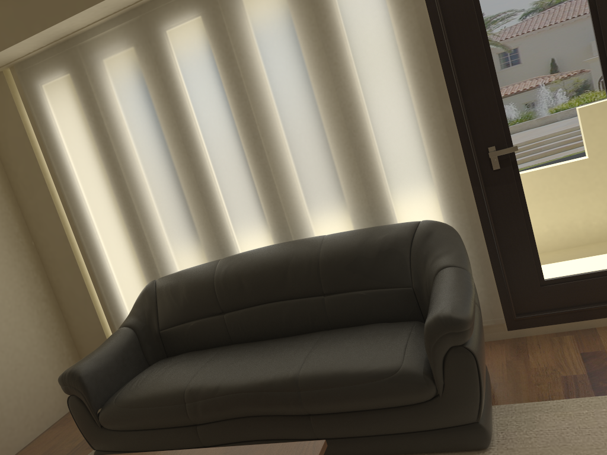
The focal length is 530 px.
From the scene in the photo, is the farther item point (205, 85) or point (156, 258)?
point (156, 258)

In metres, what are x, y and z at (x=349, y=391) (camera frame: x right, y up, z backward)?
(0.21, -0.74, -2.36)

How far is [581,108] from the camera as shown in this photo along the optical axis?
2.77 meters

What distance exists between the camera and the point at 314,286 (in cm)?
298

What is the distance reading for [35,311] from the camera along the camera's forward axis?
4.05 m

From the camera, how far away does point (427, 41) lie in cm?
285

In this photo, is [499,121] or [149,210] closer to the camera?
[499,121]

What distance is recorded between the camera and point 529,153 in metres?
2.91

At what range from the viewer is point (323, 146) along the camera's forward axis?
3.19 metres

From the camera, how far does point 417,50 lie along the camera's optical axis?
9.46 feet

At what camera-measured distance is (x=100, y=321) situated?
164 inches

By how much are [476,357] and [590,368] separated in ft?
2.81

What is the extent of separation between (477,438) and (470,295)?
606 millimetres

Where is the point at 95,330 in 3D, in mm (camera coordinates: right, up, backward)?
(-1661, -822, -4203)

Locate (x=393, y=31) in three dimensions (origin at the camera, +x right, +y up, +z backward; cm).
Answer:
(49, 108, -290)

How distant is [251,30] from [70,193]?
6.08ft

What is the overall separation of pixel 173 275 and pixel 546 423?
233cm

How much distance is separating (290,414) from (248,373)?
301 mm

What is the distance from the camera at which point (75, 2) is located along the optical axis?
10.4 ft

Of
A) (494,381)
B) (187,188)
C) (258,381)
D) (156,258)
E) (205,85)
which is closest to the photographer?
(258,381)

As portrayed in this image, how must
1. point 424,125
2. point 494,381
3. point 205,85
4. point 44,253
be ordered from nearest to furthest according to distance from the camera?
point 494,381
point 424,125
point 205,85
point 44,253

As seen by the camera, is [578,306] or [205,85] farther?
[205,85]

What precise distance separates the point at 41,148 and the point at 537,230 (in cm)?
345
